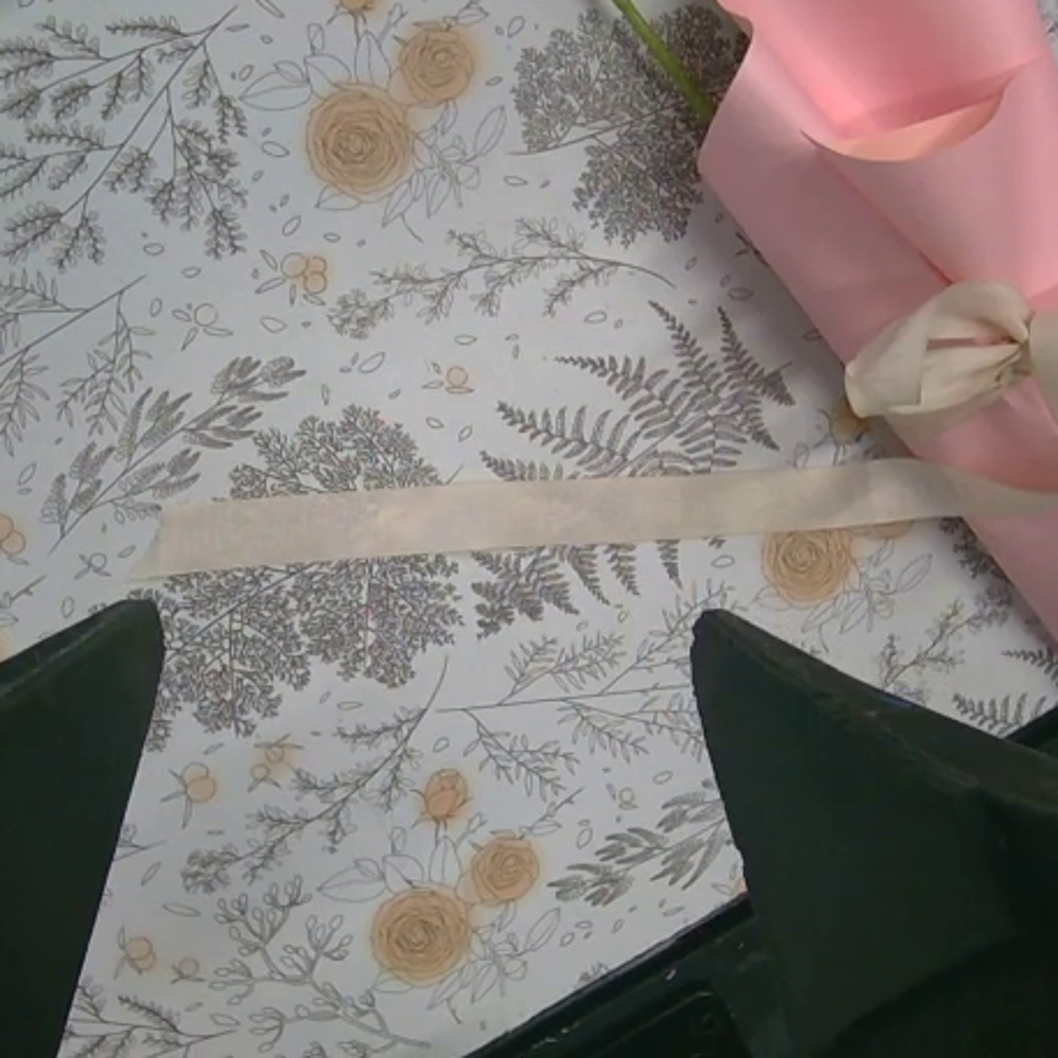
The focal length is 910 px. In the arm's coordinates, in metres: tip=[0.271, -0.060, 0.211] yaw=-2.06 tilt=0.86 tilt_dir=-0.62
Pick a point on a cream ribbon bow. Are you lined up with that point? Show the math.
Cream ribbon bow: at (950, 357)
Where the gripper would land if lowered vertically: (351, 547)
Offset right in the image ≈ 0.187 m
Offset up in the image ≈ 0.066 m
Image right, in the arm's axes = (cos(yaw), sin(yaw)) = (cos(-2.06), sin(-2.06)) = (-0.470, -0.883)
Image up, in the arm's axes = (-sin(yaw), cos(yaw)) = (0.883, -0.470)
Move = offset right × image right + offset up × image up = 0.187 × (-0.470, -0.883) + 0.066 × (0.883, -0.470) = (-0.030, -0.196) m
Goal = tip + move = (0.271, -0.060) + (-0.030, -0.196) = (0.241, -0.256) m
Distance to move = √((-0.030)² + (-0.196)²) = 0.198 m
Lined up (within 0.02 m)? 0.198 ≥ 0.02, so no
